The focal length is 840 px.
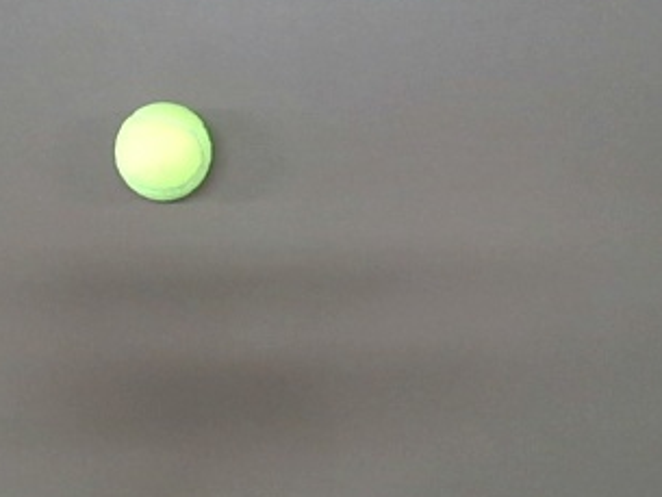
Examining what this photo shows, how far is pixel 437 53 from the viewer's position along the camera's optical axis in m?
0.595

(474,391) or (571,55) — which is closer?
(571,55)

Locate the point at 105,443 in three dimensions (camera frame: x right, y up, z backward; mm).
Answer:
(-175, -151, -640)

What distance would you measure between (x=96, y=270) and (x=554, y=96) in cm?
35.2

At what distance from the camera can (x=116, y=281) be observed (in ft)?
2.013

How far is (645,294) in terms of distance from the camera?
64.5 cm

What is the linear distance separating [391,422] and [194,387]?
0.152 metres

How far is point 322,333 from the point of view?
634 millimetres

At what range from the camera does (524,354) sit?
0.649m

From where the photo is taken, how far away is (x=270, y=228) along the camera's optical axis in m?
0.614

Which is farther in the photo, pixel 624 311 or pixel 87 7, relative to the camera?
pixel 624 311

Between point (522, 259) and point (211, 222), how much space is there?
22.8cm

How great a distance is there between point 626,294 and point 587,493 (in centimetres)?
16.0

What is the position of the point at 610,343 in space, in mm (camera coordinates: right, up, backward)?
(205, -70, -652)

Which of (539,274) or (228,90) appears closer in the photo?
(228,90)

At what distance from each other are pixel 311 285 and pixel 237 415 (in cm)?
11.7

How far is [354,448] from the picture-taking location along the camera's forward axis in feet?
2.150

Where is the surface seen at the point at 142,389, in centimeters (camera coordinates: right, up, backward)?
(-14.4, -10.7, -63.3)

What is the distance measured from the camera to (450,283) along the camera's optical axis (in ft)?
2.075

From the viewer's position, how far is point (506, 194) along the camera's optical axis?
0.621 m

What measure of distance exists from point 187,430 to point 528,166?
1.052ft
